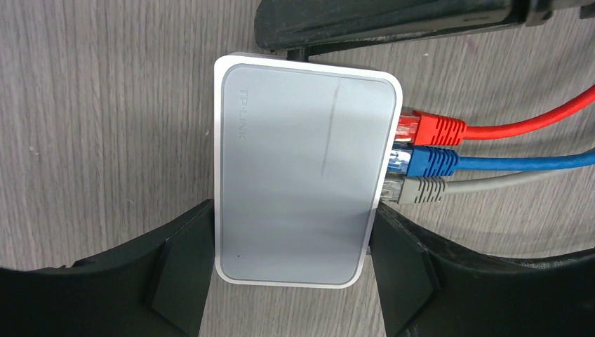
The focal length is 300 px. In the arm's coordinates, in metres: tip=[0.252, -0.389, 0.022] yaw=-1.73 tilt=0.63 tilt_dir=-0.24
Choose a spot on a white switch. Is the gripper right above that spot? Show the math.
White switch: at (302, 169)
Spot straight below the gripper: (290, 206)
Offset right in the image ≈ 0.003 m
Offset up in the image ≈ 0.024 m
Image right, in the arm's axes = (cos(yaw), sin(yaw)) = (cos(-1.73), sin(-1.73)) = (-0.159, -0.987)
Image up, in the arm's axes = (-sin(yaw), cos(yaw)) = (0.987, -0.159)
Move = offset right × image right + offset up × image up = 0.003 × (-0.159, -0.987) + 0.024 × (0.987, -0.159) = (0.023, -0.007) m
Goal = tip + move = (0.252, -0.389) + (0.023, -0.007) = (0.275, -0.396) m
Length of the move = √(0.023² + (-0.007)²) = 0.024 m
Lined up (within 0.02 m)? 0.024 ≥ 0.02, so no
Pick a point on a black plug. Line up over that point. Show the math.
Black plug: at (297, 51)
Spot straight below the gripper: (290, 206)
Offset right in the image ≈ 0.002 m
Offset up in the image ≈ 0.069 m
Image right, in the arm's axes = (cos(yaw), sin(yaw)) = (cos(-1.73), sin(-1.73)) = (-0.159, -0.987)
Image up, in the arm's axes = (-sin(yaw), cos(yaw)) = (0.987, -0.159)
Move = offset right × image right + offset up × image up = 0.002 × (-0.159, -0.987) + 0.069 × (0.987, -0.159) = (0.068, -0.013) m
Goal = tip + move = (0.252, -0.389) + (0.068, -0.013) = (0.320, -0.402) m
Length of the move = √(0.068² + (-0.013)²) = 0.069 m
Lined up before moving (within 0.02 m)? 0.069 ≥ 0.02, so no
